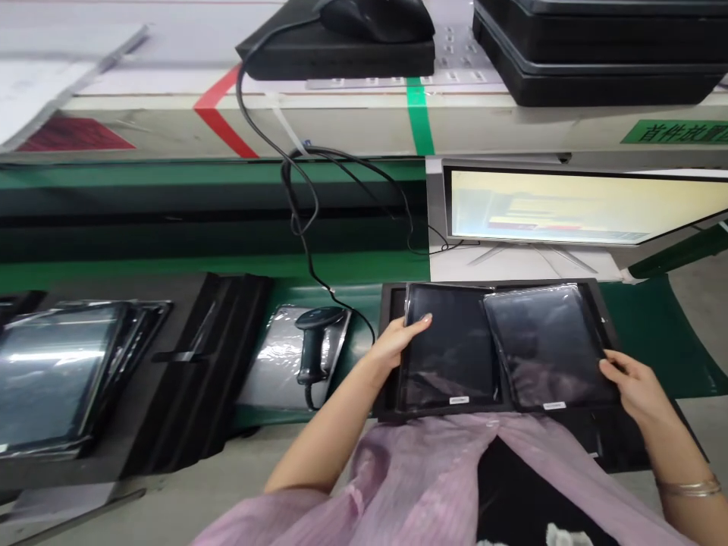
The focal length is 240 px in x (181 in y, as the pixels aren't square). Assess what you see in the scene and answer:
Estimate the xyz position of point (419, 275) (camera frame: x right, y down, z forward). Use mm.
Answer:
(135, 9, 588)

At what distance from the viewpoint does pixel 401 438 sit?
29.9 cm

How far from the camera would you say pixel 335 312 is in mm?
543

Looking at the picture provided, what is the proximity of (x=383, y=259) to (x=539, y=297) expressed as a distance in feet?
1.191

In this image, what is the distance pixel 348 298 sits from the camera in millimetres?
643

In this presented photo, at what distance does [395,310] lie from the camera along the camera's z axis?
485 mm

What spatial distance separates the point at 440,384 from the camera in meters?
0.480

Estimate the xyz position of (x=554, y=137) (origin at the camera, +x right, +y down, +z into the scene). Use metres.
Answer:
(0.164, -0.163, 0.171)

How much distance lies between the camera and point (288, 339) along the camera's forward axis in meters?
0.597

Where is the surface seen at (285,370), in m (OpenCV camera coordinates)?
(-0.143, 0.256, 0.563)

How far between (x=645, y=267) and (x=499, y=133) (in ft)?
1.766

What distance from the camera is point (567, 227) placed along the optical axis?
35.5cm

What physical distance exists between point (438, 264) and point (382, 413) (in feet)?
1.314

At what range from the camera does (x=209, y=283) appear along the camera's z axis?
1.976ft

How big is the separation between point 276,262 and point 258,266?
3.7cm

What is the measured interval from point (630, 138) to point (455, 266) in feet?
1.419

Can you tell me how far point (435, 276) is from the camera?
0.568 metres

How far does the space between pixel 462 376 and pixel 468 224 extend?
1.439 feet
